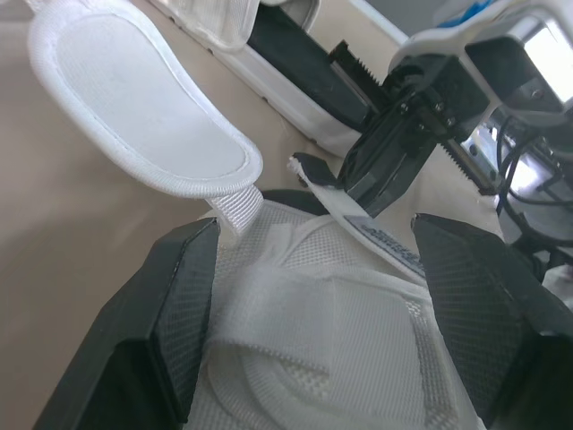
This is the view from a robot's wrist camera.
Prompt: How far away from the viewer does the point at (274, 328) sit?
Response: 3.3 in.

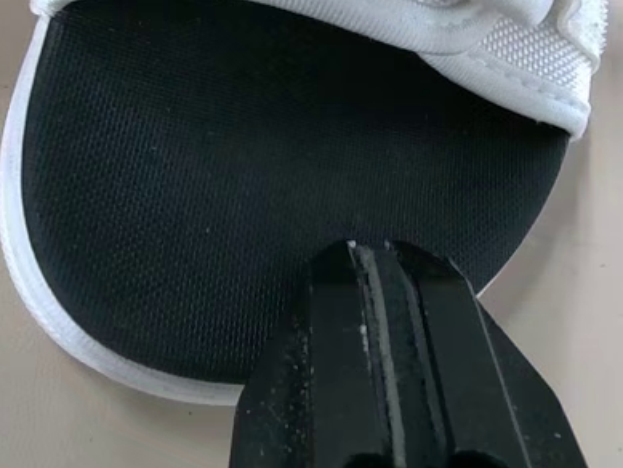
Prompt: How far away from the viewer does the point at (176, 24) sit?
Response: 3.6 in.

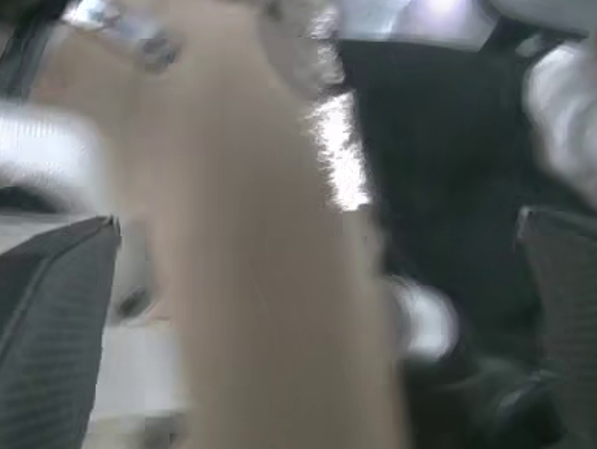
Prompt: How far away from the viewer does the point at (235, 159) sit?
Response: 11.5 in.

